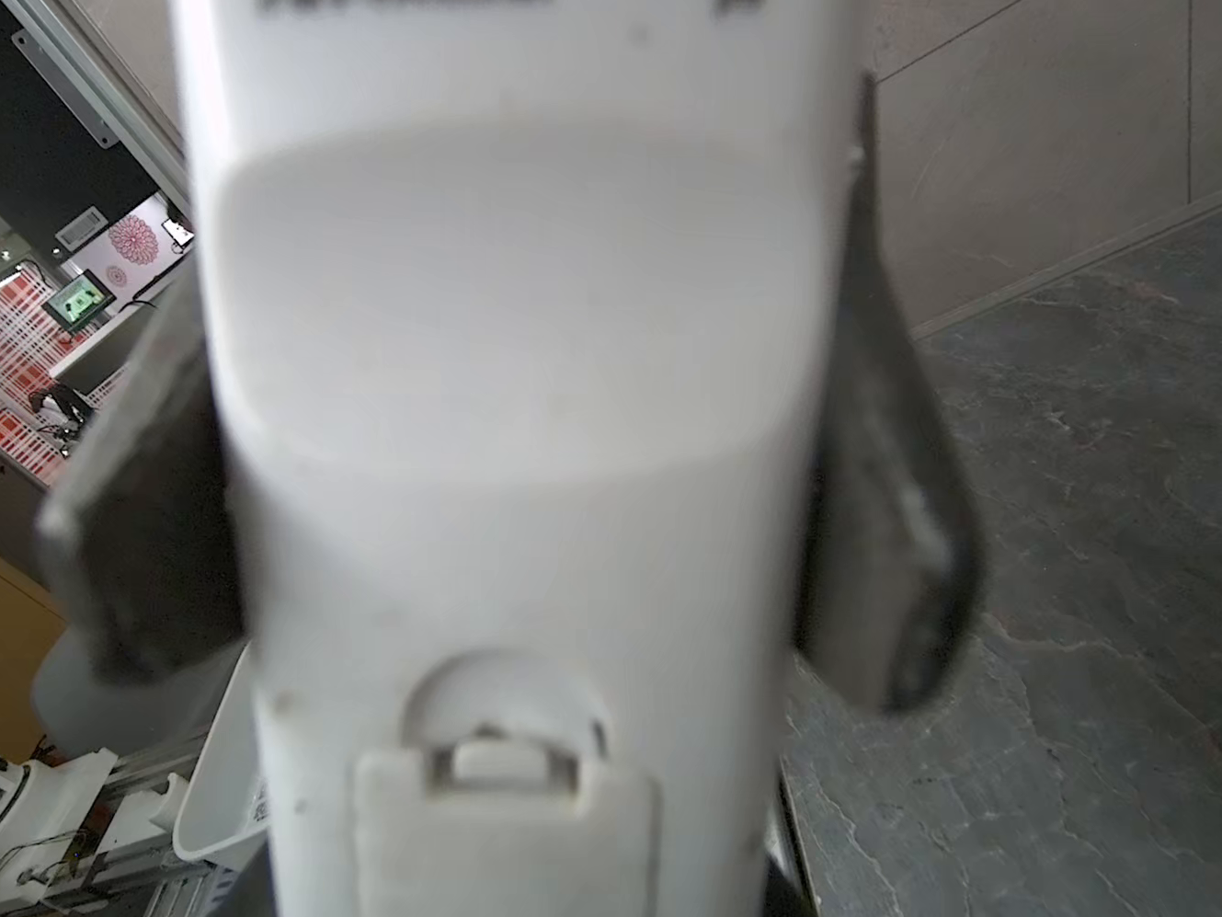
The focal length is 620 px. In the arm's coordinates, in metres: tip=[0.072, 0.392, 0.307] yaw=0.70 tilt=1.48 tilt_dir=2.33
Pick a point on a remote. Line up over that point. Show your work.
Remote: at (506, 466)
Spot straight below the gripper: below the image
Gap right in the image ≈ 0.034 m
Gap up in the image ≈ -0.011 m (as if seen from straight overhead; perspective puts the point's pixel above the landing spot)
Image right, in the arm's axes = (cos(yaw), sin(yaw)) = (cos(0.70), sin(0.70)) = (0.765, 0.644)
Image up, in the arm's axes = (-sin(yaw), cos(yaw)) = (-0.644, 0.765)
Move = gap right × image right + gap up × image up = 0.034 × (0.765, 0.644) + (-0.011) × (-0.644, 0.765) = (0.033, 0.013) m
Target = tip + move = (0.072, 0.392) + (0.033, 0.013) = (0.105, 0.405) m
Distance to move = √(0.033² + 0.013²) = 0.035 m
Lined up before the move (within 0.02 m)? 0.035 ≥ 0.02, so no
